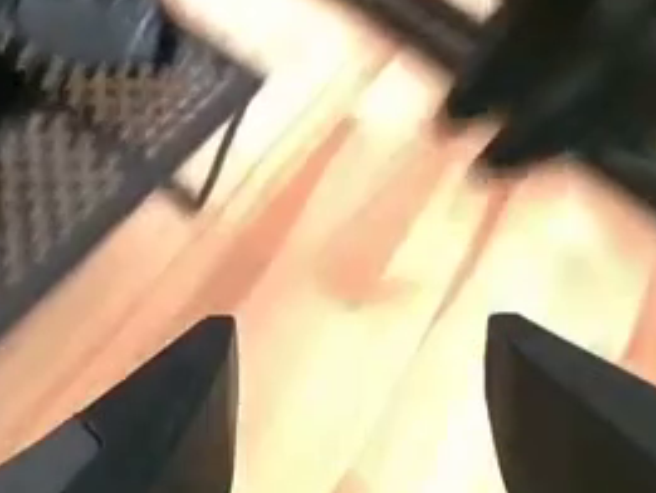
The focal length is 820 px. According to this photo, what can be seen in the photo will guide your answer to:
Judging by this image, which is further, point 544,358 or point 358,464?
point 358,464

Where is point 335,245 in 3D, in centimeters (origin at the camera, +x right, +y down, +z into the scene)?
(0.5, -0.1, 57.8)

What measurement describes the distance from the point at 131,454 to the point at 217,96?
0.374 m

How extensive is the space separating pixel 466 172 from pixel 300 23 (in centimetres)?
18.9

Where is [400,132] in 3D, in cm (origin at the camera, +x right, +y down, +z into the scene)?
(5.8, -9.3, 66.3)

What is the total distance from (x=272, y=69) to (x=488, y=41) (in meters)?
0.353

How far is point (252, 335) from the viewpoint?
20.27 inches

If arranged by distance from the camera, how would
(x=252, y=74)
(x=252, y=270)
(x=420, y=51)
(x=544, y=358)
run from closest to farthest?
(x=544, y=358), (x=252, y=74), (x=252, y=270), (x=420, y=51)

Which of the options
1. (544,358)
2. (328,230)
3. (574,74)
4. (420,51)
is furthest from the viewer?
(420,51)

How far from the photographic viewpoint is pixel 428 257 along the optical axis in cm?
60.3

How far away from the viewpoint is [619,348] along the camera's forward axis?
0.626 m

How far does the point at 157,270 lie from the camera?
51.3 centimetres

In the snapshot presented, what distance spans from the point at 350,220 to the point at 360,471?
0.184 meters

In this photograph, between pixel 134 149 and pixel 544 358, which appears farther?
pixel 134 149

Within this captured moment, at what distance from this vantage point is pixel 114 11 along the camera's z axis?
0.392 meters

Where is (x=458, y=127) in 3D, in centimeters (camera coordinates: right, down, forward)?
(5.3, -4.9, 33.2)

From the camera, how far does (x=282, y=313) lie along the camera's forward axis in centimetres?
53.1

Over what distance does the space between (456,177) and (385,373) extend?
0.643 ft

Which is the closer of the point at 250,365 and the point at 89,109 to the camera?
the point at 89,109

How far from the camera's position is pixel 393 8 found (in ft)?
2.381

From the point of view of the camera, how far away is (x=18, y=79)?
37.0 centimetres

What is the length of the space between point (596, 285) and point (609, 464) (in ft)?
1.994

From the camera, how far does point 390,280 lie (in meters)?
0.579
